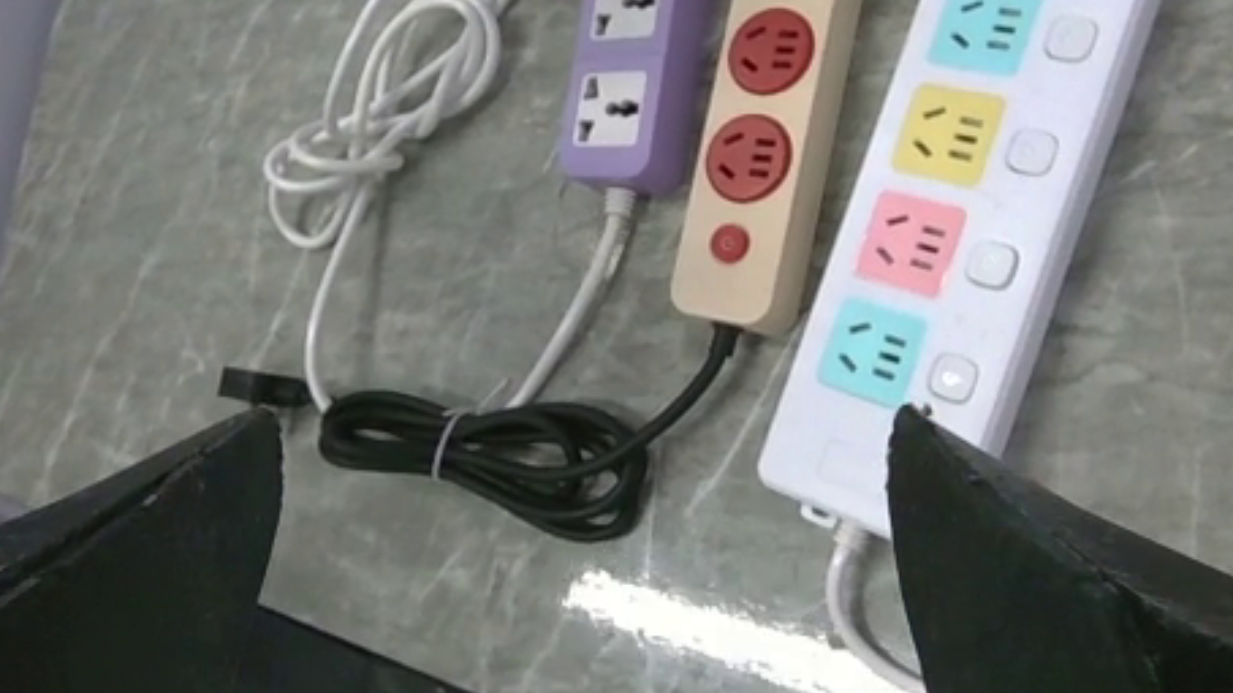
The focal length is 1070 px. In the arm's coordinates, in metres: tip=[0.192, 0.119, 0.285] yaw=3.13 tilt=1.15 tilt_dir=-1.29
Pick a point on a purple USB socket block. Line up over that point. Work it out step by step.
Purple USB socket block: pixel (634, 104)
Where the gripper would land: (1035, 476)
Offset right in the image ≈ -0.150 m
Offset up in the image ≈ 0.161 m
Image right, in the arm's axes = (cos(yaw), sin(yaw)) = (cos(3.13), sin(3.13)) = (-1.000, 0.012)
Image up, in the arm's axes = (-sin(yaw), cos(yaw)) = (-0.012, -1.000)
Move = offset right · image right + offset up · image up = -0.150 · (-1.000, 0.012) + 0.161 · (-0.012, -1.000) = (0.148, -0.163) m
Goal = tip + move = (0.192, 0.119) + (0.148, -0.163) = (0.340, -0.044) m
Length of the move = √(0.148² + (-0.163)²) = 0.220 m
Already lined up (within 0.02 m)? 0.220 ≥ 0.02, so no
